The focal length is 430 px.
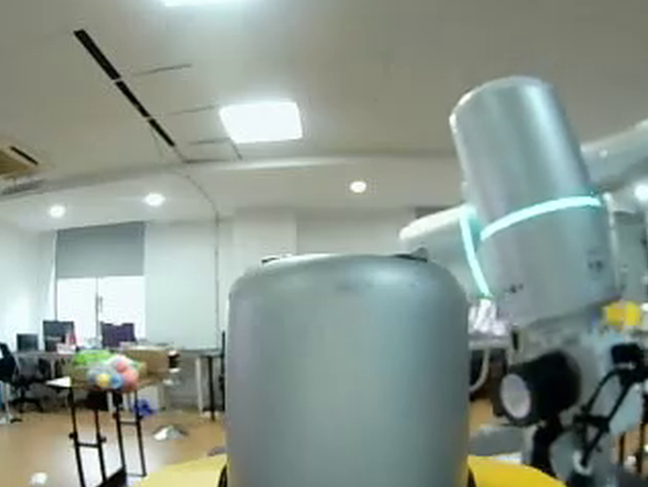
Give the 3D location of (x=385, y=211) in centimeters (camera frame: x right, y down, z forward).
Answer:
(73.1, -38.3, 515.7)

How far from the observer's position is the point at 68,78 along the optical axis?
238.7cm

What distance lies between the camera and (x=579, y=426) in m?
0.240

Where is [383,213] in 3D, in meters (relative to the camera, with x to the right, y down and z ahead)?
(0.706, -0.357, 5.149)

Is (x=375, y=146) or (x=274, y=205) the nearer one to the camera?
(x=375, y=146)

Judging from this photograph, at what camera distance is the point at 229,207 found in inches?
206.53

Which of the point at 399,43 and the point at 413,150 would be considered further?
the point at 413,150

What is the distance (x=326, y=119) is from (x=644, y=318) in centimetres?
414.5

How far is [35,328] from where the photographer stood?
16.120ft

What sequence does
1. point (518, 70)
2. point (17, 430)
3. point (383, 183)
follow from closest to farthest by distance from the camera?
point (518, 70), point (17, 430), point (383, 183)

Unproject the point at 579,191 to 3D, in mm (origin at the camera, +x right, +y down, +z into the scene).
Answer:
(183, -41, 273)

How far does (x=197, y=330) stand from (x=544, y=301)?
4981 millimetres

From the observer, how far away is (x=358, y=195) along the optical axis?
513.6 centimetres

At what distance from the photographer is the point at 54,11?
174.1cm

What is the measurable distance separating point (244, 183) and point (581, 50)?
3488mm

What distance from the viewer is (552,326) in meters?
0.270

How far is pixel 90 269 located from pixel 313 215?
2.961 meters

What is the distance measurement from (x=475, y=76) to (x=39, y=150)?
370.9 centimetres

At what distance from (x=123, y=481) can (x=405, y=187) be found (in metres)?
4.112

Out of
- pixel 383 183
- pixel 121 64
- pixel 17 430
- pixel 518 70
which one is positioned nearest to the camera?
pixel 121 64

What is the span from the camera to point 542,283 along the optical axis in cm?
26.4

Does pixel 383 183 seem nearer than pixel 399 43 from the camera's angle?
No

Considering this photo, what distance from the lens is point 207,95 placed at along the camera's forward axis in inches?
115.85
